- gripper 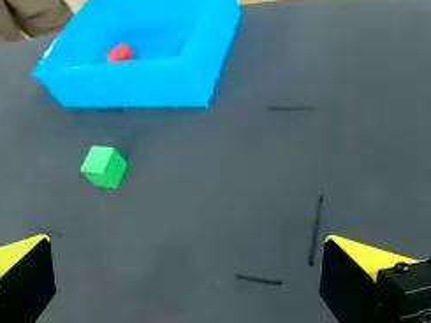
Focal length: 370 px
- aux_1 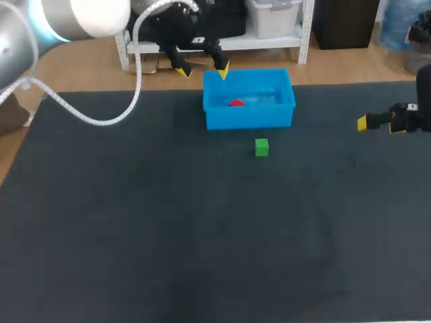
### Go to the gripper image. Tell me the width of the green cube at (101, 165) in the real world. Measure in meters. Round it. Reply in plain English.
Approximately 0.05 m.

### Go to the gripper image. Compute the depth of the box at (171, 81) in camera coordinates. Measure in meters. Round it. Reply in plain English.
About 0.37 m from the camera.

